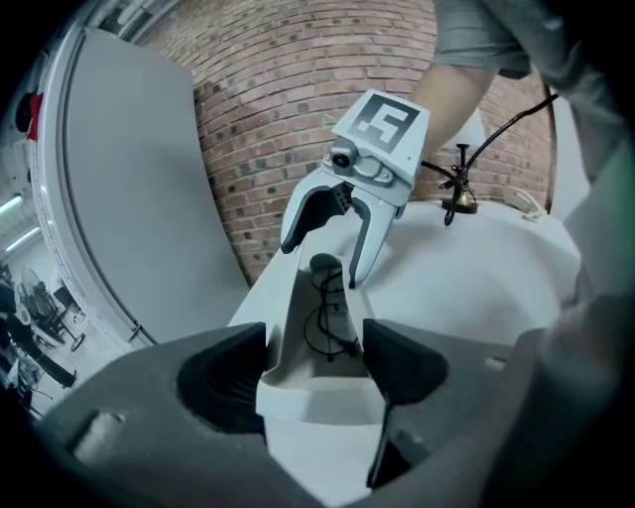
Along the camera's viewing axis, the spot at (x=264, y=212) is 633 millimeters out.
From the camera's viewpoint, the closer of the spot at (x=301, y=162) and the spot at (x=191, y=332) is the spot at (x=191, y=332).
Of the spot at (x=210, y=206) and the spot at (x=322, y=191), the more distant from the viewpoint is the spot at (x=210, y=206).
